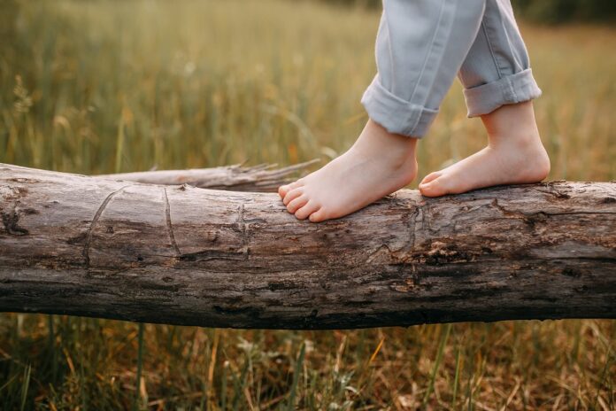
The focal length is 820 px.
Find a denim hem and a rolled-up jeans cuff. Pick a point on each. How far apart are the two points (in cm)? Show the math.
Denim hem: pixel (501, 93), depth ≈ 98.3 cm
Rolled-up jeans cuff: pixel (396, 112), depth ≈ 93.7 cm
Difference across the image ≈ 13.2 cm
Depth difference = 98.3 - 93.7 = 4.6 cm
Total distance = √(difference across the image² + depth difference²) = √(13.2² + 4.6²) = 14.0 cm
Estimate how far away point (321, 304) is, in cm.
88.1
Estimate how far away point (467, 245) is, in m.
0.877
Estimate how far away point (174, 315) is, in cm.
89.0
